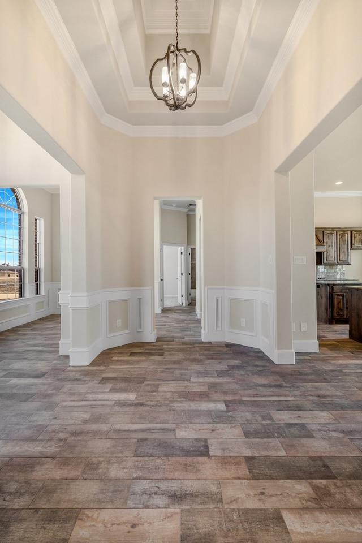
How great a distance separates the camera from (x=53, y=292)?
8.69 metres

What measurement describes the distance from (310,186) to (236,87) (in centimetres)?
175

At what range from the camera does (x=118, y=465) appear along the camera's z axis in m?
1.90

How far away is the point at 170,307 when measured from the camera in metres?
9.96

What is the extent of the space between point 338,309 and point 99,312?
5.20 metres

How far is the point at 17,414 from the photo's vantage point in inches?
102

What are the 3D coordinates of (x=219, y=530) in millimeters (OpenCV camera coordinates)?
(184, 1245, 1433)

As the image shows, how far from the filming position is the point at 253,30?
9.61 feet

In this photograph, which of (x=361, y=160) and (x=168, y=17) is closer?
(x=168, y=17)

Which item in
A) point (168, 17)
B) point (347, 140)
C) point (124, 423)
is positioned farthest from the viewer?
point (347, 140)

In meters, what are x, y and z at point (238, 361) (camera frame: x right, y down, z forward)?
(0.76, 1.19, 3.95)

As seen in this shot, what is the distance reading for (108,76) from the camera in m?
3.61

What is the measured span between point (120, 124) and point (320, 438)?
4767mm

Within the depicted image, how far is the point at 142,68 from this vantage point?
3.86 m

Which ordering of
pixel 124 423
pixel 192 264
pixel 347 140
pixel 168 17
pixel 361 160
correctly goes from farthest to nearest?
pixel 192 264, pixel 361 160, pixel 347 140, pixel 168 17, pixel 124 423

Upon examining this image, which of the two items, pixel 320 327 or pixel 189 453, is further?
pixel 320 327

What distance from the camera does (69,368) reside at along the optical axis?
376 centimetres

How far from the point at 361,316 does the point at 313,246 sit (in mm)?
1575

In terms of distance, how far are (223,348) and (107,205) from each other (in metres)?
2.83

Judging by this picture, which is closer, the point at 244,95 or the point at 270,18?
the point at 270,18

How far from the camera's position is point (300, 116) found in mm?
2889

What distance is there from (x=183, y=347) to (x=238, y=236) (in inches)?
77.5

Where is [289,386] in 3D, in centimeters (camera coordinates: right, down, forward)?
(113, 120, 311)
